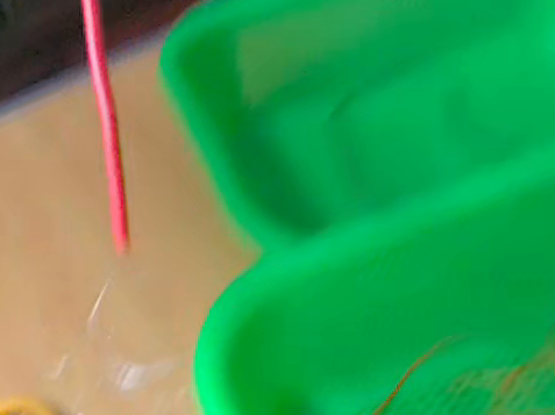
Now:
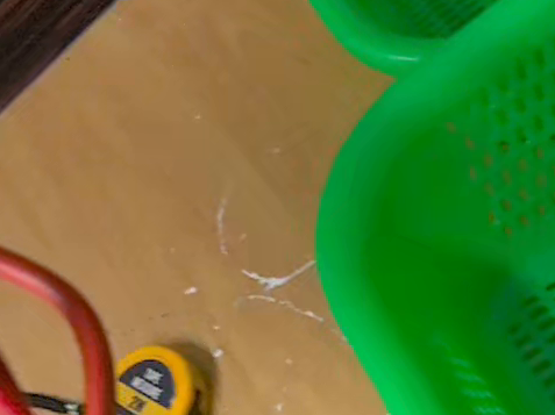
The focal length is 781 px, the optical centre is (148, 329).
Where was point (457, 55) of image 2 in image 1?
[309, 252]
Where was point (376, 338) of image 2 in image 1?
out of view
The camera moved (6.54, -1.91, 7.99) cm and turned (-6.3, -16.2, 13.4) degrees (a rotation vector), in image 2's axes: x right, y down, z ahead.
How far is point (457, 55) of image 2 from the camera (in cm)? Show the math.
Match in image 1: (309, 252)
Lens distortion: small, but non-square pixels can throw off triangulation
Estimated depth ≈ 27.8 cm
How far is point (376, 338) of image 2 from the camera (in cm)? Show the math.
Match in image 1: out of view, so can't triangulate
Estimated depth ≈ 24.9 cm
